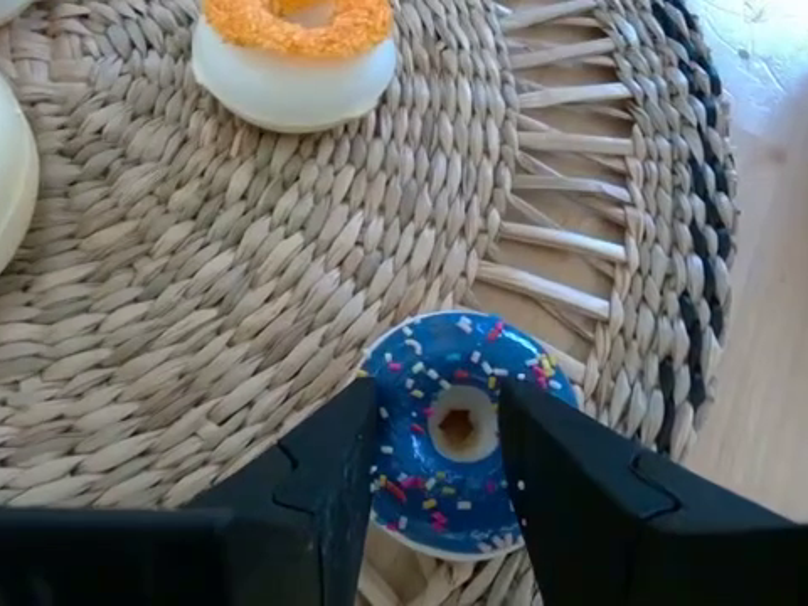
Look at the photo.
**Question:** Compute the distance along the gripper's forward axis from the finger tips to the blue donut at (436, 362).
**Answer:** Roughly 0.007 m.

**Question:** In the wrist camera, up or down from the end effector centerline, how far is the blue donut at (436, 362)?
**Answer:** 0.005 m up.

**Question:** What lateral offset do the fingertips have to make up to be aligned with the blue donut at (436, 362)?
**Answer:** 0.003 m right.

